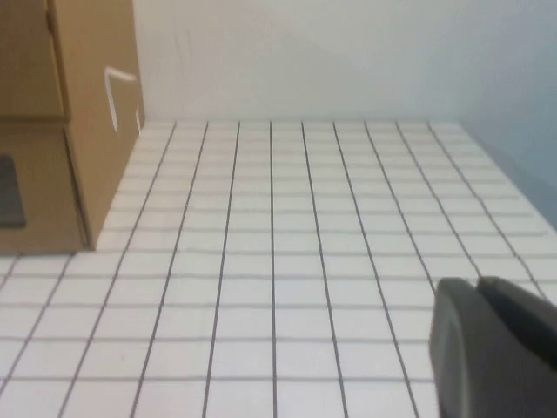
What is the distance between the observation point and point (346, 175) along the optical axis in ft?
2.12

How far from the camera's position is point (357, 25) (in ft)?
2.35

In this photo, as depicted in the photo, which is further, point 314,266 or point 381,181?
point 381,181

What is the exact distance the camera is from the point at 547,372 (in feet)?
0.25

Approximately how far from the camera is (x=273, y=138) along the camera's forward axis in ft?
2.40

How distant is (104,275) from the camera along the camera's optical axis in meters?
0.47

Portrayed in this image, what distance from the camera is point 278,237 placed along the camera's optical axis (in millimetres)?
529

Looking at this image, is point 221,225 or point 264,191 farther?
point 264,191

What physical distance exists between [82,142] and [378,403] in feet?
1.05

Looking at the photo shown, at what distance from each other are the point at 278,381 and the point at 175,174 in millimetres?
336

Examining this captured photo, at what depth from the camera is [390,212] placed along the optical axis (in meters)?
0.57

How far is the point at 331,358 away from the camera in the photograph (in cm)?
39.6

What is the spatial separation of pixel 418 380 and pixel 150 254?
0.862 feet

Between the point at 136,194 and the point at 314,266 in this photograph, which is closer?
the point at 314,266

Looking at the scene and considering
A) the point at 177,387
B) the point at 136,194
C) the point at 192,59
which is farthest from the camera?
the point at 192,59

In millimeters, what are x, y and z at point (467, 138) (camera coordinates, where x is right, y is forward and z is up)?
(275, 743, 107)

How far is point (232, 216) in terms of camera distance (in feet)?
1.84

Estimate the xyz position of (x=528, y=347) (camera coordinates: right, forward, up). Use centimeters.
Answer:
(4.1, 8.5, -2.1)

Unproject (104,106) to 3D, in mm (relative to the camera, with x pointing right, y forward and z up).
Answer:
(-170, 539, 110)

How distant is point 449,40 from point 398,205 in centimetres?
28.7

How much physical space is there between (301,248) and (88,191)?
0.21 metres

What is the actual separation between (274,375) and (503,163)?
61.3 cm

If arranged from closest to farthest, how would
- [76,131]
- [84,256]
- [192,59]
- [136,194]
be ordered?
[76,131] → [84,256] → [136,194] → [192,59]
